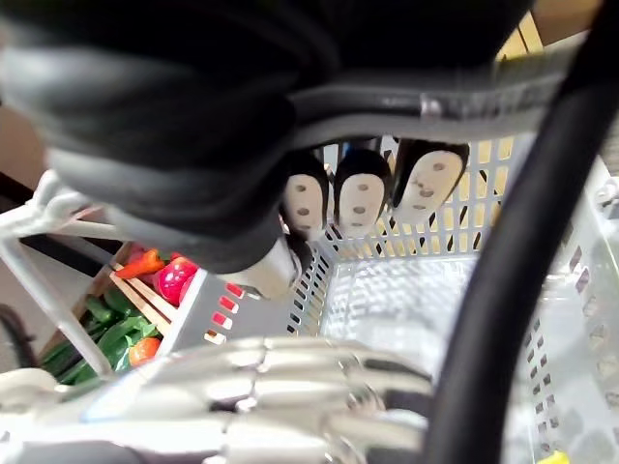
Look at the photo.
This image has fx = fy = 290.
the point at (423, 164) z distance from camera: 8.5 centimeters
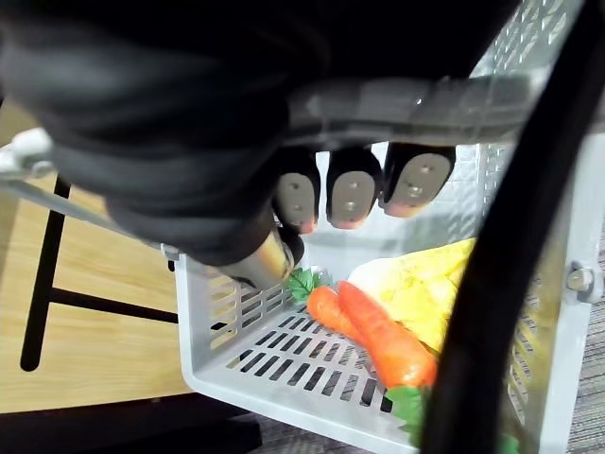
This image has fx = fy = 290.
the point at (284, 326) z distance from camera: 32.9 centimeters
